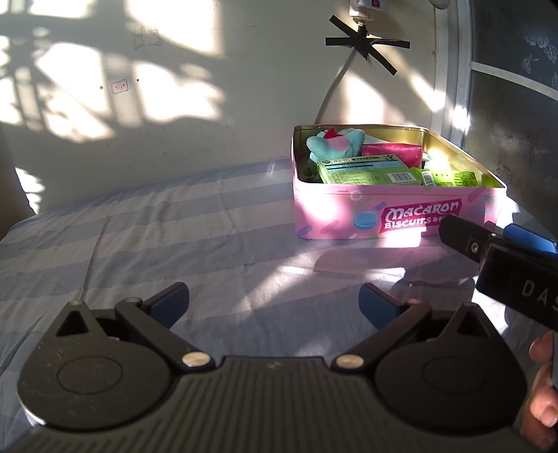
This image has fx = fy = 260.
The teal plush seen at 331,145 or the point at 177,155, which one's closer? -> The teal plush seen at 331,145.
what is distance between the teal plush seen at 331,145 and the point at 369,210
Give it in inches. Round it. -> About 5in.
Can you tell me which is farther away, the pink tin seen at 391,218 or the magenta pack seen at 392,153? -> The magenta pack.
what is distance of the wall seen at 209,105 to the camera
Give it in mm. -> About 439mm.
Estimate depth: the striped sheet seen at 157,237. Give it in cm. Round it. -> About 33cm.
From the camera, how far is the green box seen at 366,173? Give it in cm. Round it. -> About 31cm.
